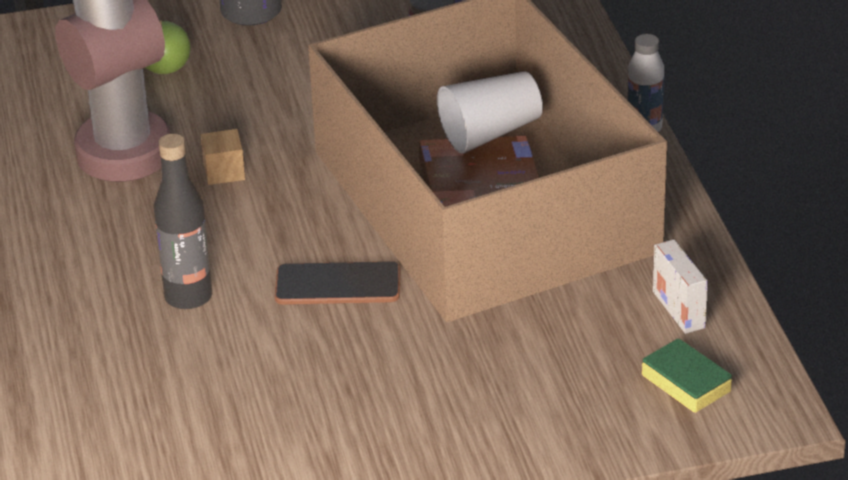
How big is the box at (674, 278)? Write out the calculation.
Real size: about 10.2 cm
Edges: (654, 252), (704, 318)
Size in the image = sqrt((704 - 654)^2 + (318 - 252)^2) = 83 px
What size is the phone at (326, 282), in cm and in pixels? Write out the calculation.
Real size: about 15.3 cm
Edges: (275, 284), (399, 281)
Size in the image = sqrt((399 - 275)^2 + (284 - 281)^2) = 124 px
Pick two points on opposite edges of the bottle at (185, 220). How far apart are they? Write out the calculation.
Real size: about 5.7 cm
Edges: (156, 224), (204, 218)
Size in the image = sqrt((204 - 156)^2 + (224 - 218)^2) = 48 px
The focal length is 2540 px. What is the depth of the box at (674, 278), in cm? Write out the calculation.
Distance from the camera = focal length * real size / size in the image = 2540 * 10.2 / 83 = 312.1 cm
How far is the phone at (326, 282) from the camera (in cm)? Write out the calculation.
Distance from the camera = focal length * real size / size in the image = 2540 * 15.3 / 124 = 313.4 cm
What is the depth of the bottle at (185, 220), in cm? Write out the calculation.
Distance from the camera = focal length * real size / size in the image = 2540 * 5.7 / 48 = 301.6 cm
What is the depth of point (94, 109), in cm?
330.4
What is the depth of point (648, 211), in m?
3.126
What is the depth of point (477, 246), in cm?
303.3
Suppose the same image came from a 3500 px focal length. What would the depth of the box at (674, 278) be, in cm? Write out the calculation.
Distance from the camera = focal length * real size / size in the image = 3500 * 10.2 / 83 = 430.1 cm
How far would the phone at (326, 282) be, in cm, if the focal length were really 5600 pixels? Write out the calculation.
Distance from the camera = focal length * real size / size in the image = 5600 * 15.3 / 124 = 691.0 cm
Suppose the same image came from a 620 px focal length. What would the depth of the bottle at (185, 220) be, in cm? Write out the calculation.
Distance from the camera = focal length * real size / size in the image = 620 * 5.7 / 48 = 73.6 cm
